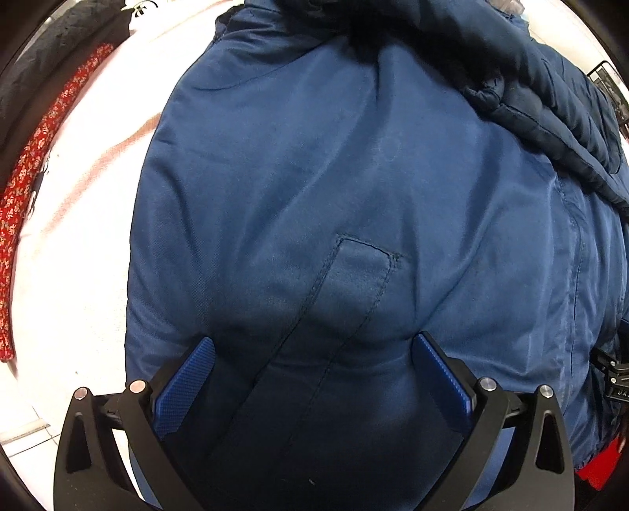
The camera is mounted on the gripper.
line length the surface at 481,315 to the surface at 477,349 (cm):
1.9
the surface at 432,382 camera depth (cm):
8.5
the surface at 514,177 camera depth (cm):
11.0
real distance the surface at 502,296 to the surface at 208,336 (cm):
15.8
the surface at 432,382 distance from the surface at 514,177 (cm):
13.7
depth reading for the surface at 473,218 (cm):
10.9
the surface at 502,296 z distance from camera (cm):
10.5
the surface at 208,336 depth value (cm):
10.6
